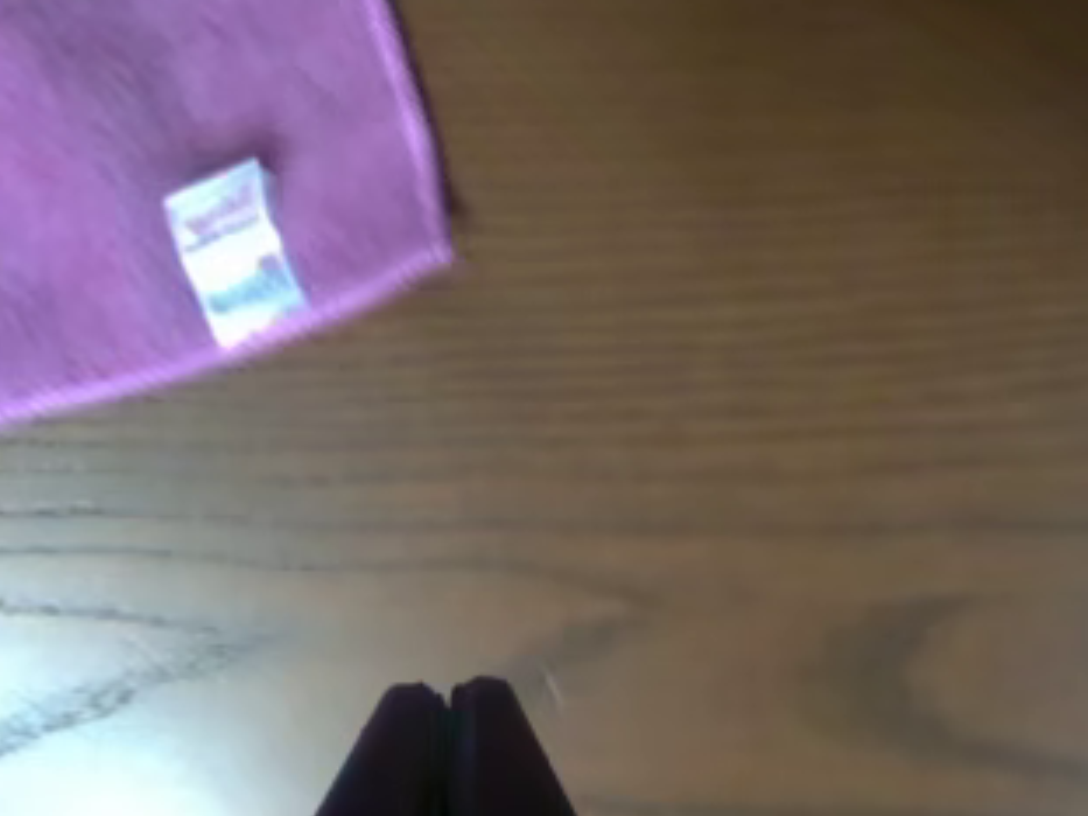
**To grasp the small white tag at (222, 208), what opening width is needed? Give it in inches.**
0.8 in.

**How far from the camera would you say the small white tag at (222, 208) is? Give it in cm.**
24.0 cm.

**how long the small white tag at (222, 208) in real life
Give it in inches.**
1.3 in.

